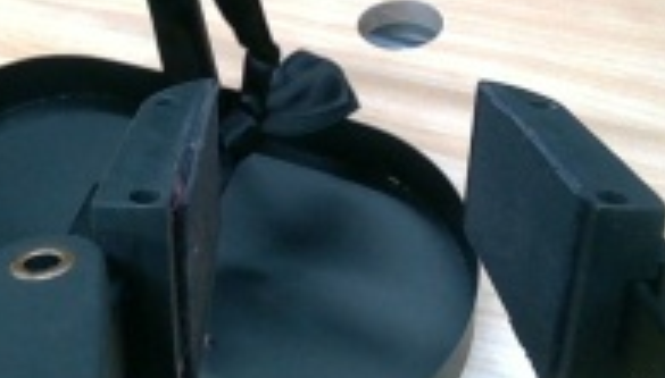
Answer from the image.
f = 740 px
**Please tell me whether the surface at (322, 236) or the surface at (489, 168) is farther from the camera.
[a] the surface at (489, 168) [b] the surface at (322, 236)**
b

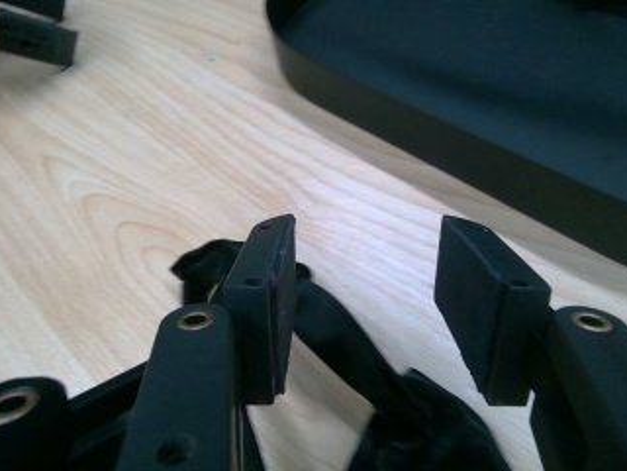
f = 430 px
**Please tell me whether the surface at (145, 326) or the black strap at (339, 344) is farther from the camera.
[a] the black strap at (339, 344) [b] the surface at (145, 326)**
b

